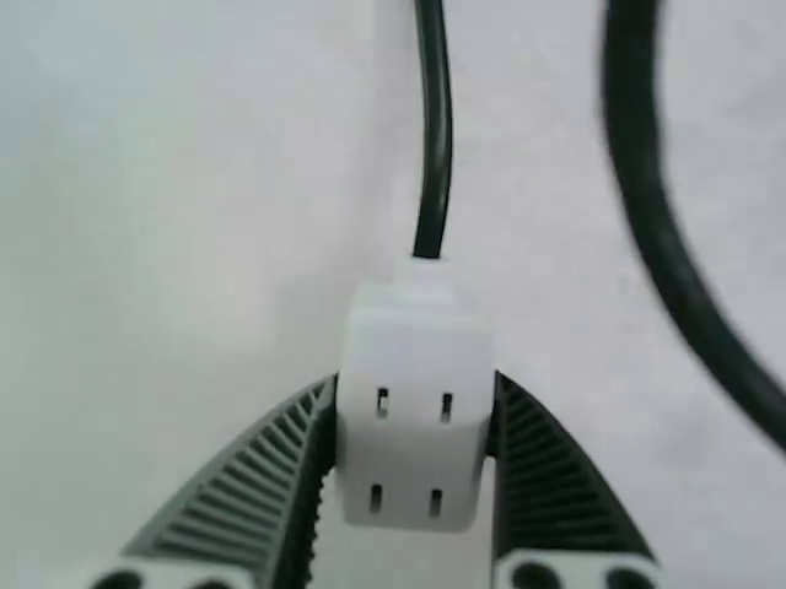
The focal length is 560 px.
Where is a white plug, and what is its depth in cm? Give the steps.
Pixel: (383, 453)
Endpoints: (338, 387), (492, 400)
Span in pixels = sqrt((492 - 338)^2 + (400 - 387)^2) = 155 px
True span: about 3.1 cm
Distance from the camera = focal length * true span / span in pixels = 560 * 3.1 / 155 = 11.2 cm
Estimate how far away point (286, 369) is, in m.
0.18
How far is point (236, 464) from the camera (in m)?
0.10
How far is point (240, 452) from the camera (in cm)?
10.0
